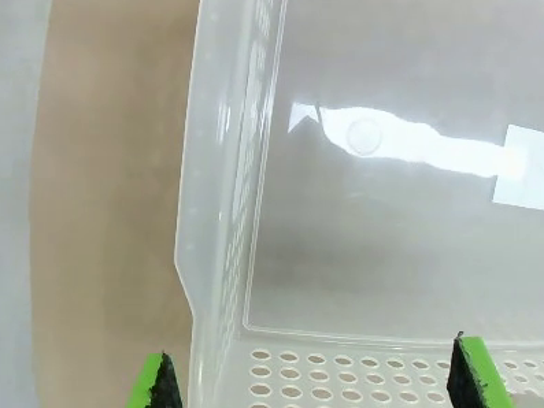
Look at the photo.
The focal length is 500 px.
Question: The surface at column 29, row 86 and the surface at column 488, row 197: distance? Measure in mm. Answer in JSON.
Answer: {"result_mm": 205}

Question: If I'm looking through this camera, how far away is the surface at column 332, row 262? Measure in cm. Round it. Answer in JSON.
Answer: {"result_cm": 21}

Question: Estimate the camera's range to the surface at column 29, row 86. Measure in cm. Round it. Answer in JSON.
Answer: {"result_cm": 19}

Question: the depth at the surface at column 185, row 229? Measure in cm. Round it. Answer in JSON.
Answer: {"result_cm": 13}

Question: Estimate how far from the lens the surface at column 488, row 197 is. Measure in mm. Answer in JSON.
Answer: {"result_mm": 204}

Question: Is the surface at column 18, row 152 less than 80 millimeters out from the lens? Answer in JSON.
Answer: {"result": false}

